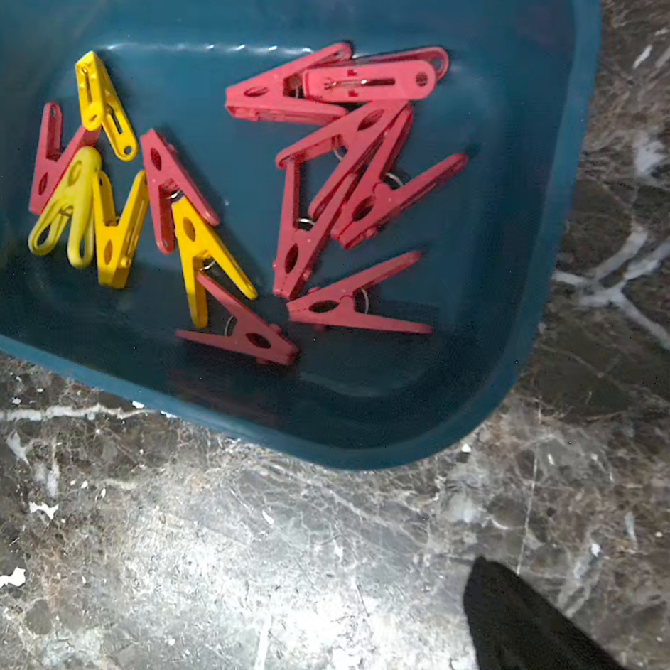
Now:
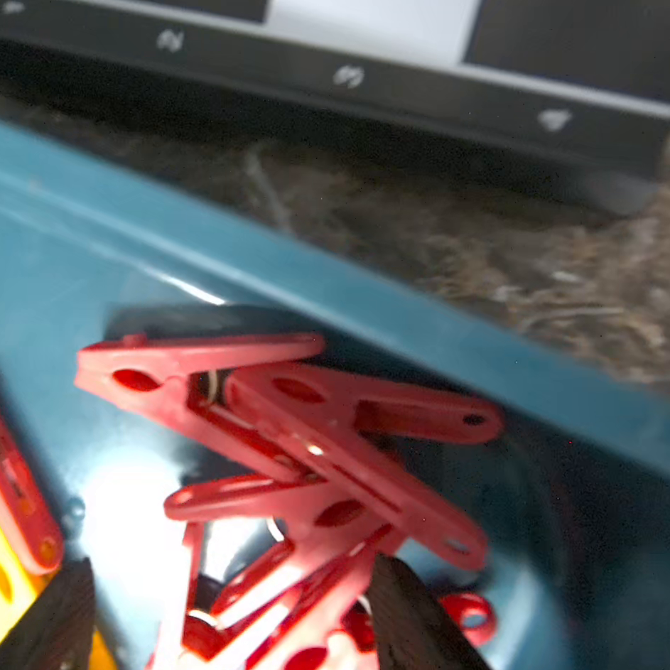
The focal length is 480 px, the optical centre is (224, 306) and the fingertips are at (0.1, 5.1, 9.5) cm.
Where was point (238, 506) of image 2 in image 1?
[315, 141]
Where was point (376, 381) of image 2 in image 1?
[383, 63]
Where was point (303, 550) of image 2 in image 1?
[354, 148]
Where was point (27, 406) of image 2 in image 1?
[193, 154]
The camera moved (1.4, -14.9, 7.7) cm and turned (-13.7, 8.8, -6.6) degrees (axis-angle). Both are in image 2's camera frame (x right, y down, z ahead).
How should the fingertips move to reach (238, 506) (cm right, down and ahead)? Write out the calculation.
Same point in image 1: (315, 141)
Lens distortion: small
Corrected for the turn = (315, 141) rotated by (13.7, -8.8, 6.6) degrees = (273, 13)
Parallax in y = 13 - 506 = -493 px
Pixels from centre = 13 - 306 = -293 px
Depth = (focal length · move down - pixels from centre · move ahead) / parallax = (480 · (-14.9) - (-293) · 7.7) / (-493) = (-7152 - (-2256.1)) / (-493) = -4895.9 / (-493) = 9.9 cm
Right of the camera ≈ 0.3 cm
Down from the camera ≈ 3.8 cm
Offset = (right, down, depth) - fingertips = (0.3, 3.8, 9.9) - (0.1, 5.1, 9.5) = (0.2, -1.3, 0.4) cm
Between the fingers? maybe
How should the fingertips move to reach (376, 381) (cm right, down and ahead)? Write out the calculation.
Same point in image 1: (383, 63)
Lens distortion: small, but non-square pixels can throw off triangulation
Depth by eye ≈ 10.1 cm
Right of the camera = (x - centre x) · depth / focal length = (376 - 224) · 10.1 / 480 = 3.2 cm
Down from the camera = (y - centre y) · depth / focal length = (381 - 306) · 10.1 / 480 = 1.6 cm
Offset = (right, down, depth) - fingertips = (3.2, 1.6, 10.1) - (0.1, 5.1, 9.5) = (3.1, -3.5, 0.6) cm
Between the fingers? no
